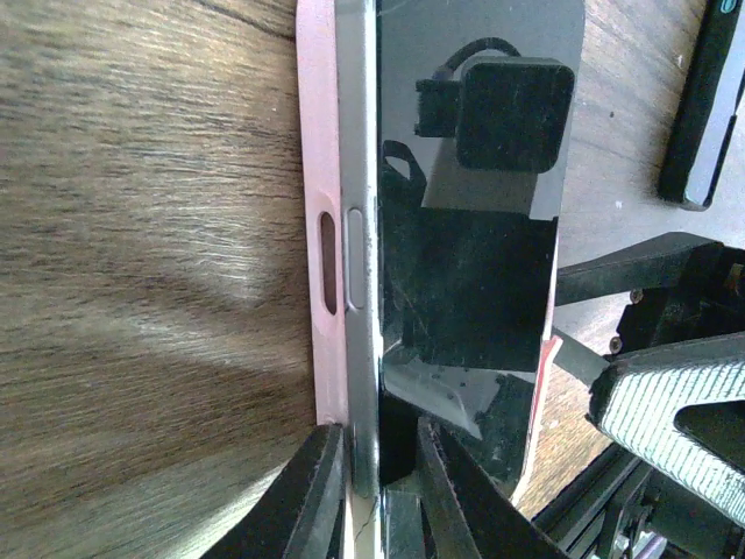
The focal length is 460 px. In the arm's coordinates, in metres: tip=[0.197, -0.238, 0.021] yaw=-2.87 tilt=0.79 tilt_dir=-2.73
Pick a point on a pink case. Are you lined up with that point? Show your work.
Pink case: at (317, 22)
Going straight down, the gripper lands at: (380, 449)
Gap right in the image ~ -0.004 m
Gap up in the image ~ 0.080 m
Image right, in the arm's axes = (cos(yaw), sin(yaw)) = (cos(-2.87), sin(-2.87)) = (-0.963, -0.268)
Image up, in the arm's axes = (-sin(yaw), cos(yaw)) = (0.268, -0.963)
Move = gap right * image right + gap up * image up = -0.004 * (-0.963, -0.268) + 0.080 * (0.268, -0.963) = (0.025, -0.076) m
New position = tip + move = (0.197, -0.238) + (0.025, -0.076) = (0.222, -0.314) m
Length of the move = sqrt(0.025**2 + (-0.076)**2) = 0.080 m
Lined up (within 0.02 m)? 0.080 >= 0.02, so no
